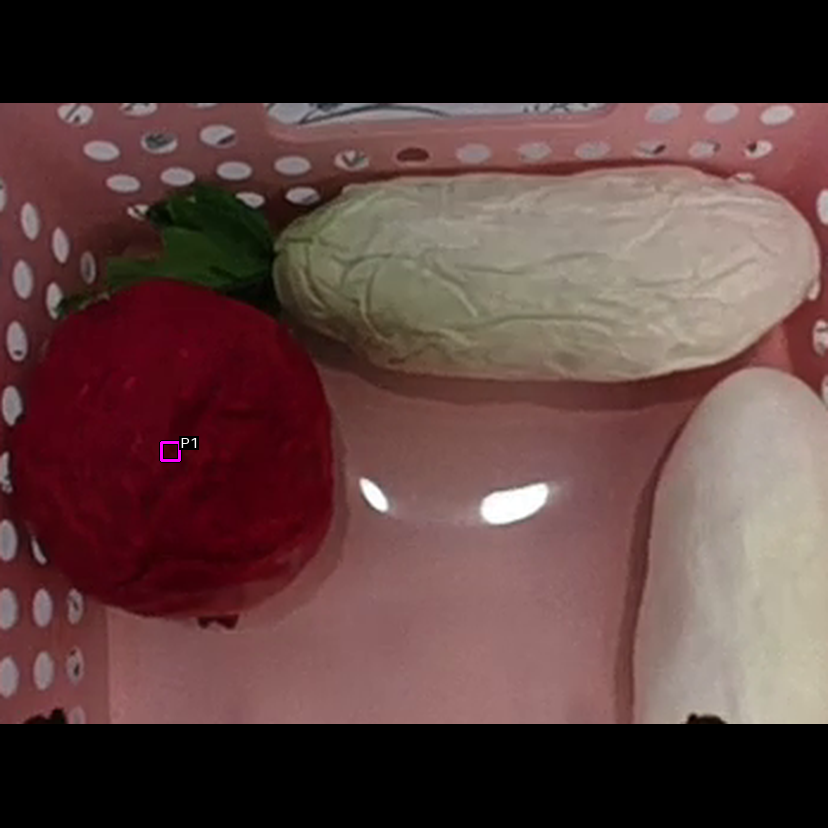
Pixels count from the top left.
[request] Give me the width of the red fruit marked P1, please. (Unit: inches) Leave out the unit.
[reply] 2.6
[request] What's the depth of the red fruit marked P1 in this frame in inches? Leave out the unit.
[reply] 5.6
